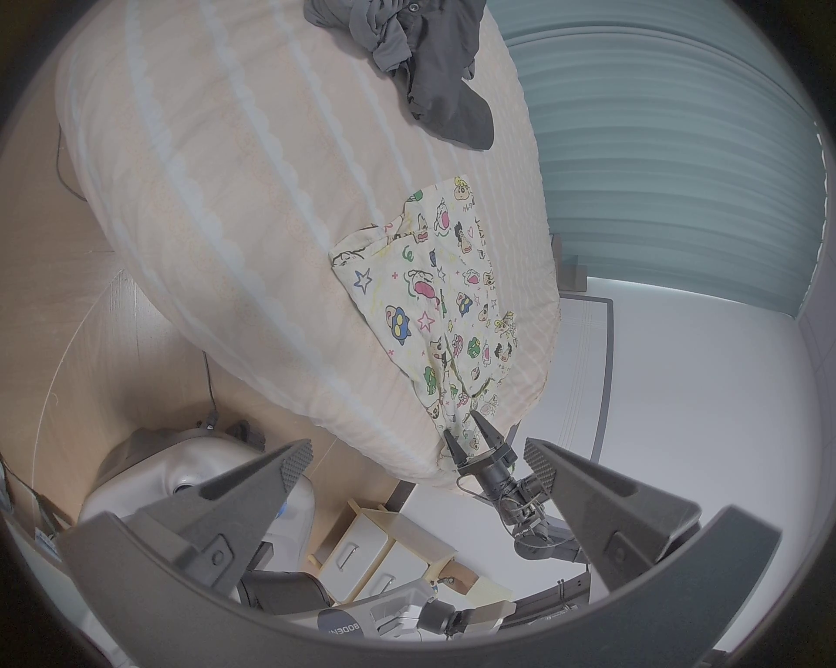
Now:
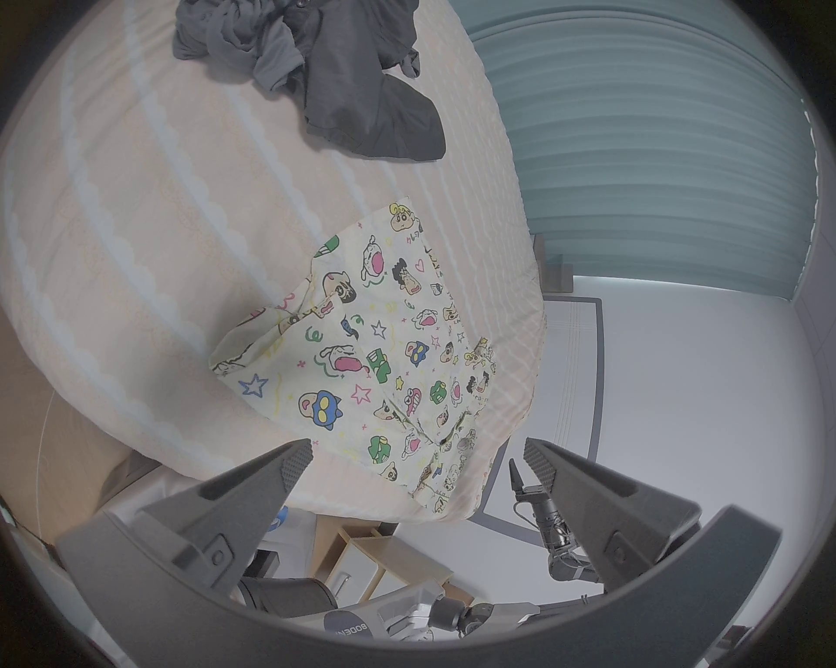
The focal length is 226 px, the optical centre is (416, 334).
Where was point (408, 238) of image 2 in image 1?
[464, 207]
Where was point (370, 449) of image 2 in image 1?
[425, 376]
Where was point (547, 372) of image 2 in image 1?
[558, 363]
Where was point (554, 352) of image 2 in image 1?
[565, 345]
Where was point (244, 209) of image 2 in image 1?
[365, 151]
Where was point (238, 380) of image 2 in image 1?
[355, 270]
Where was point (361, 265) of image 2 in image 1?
[434, 217]
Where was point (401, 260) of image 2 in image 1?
[459, 223]
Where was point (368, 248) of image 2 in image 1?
[440, 206]
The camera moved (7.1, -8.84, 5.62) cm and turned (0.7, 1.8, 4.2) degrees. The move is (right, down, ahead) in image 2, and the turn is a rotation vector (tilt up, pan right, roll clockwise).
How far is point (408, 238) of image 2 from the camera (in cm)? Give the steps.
Match in image 1: (464, 207)
Lens distortion: too large to triangulate
Estimated depth: about 32.5 cm
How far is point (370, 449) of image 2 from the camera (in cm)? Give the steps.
Match in image 1: (425, 376)
Lens distortion: too large to triangulate
Estimated depth: about 28.8 cm
